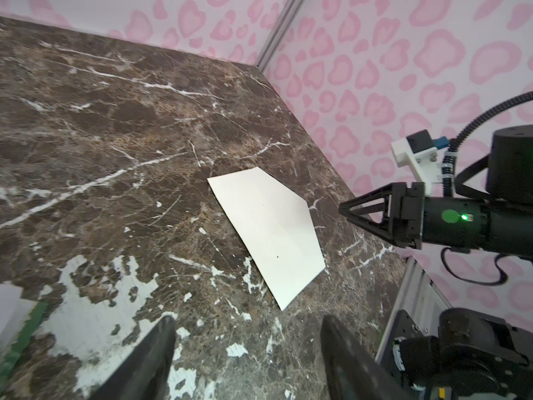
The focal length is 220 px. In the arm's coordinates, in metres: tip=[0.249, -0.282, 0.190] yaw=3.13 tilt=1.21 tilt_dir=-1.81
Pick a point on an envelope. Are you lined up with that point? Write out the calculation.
Envelope: pixel (268, 228)
Where the gripper would land if it went straight down: (150, 367)
Gap right in the picture ~ 0.147 m
Gap up in the picture ~ 0.186 m
Picture right, in the arm's axes = (cos(yaw), sin(yaw)) = (cos(3.13), sin(3.13)) = (-1.000, 0.012)
Picture up, in the arm's axes = (-sin(yaw), cos(yaw)) = (-0.012, -1.000)
Move = gap right * picture right + gap up * picture up = 0.147 * (-1.000, 0.012) + 0.186 * (-0.012, -1.000) = (-0.149, -0.184) m
Target = tip + move = (0.249, -0.282) + (-0.149, -0.184) = (0.100, -0.466) m
Distance to move = sqrt((-0.149)**2 + (-0.184)**2) = 0.237 m
Lined up (within 0.02 m)? 0.237 >= 0.02, so no
